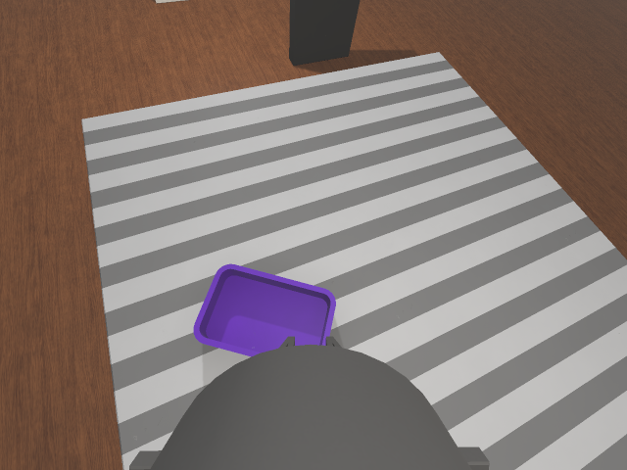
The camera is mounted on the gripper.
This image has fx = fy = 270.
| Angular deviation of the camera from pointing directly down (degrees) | 26 deg |
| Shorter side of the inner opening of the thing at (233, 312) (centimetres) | 7.3 centimeters |
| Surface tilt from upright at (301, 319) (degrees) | 90 deg |
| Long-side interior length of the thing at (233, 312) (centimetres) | 12.3 centimeters |
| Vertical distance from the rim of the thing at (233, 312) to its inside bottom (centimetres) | 2.4 centimeters |
